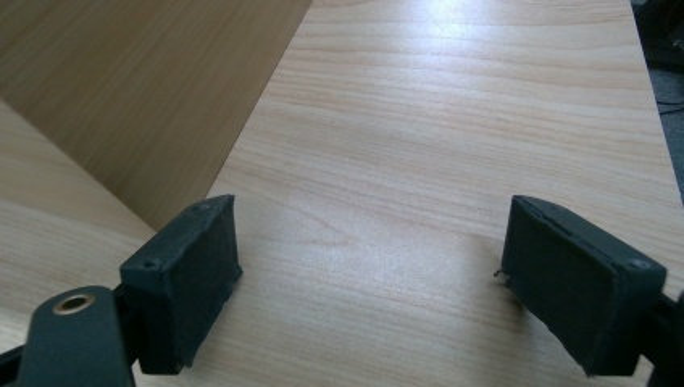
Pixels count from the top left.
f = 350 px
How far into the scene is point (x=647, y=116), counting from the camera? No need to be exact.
0.13 metres.
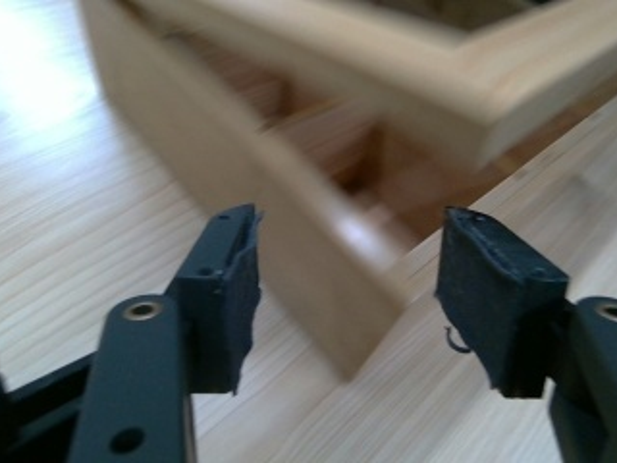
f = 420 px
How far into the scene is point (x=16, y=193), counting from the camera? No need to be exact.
0.21 metres.
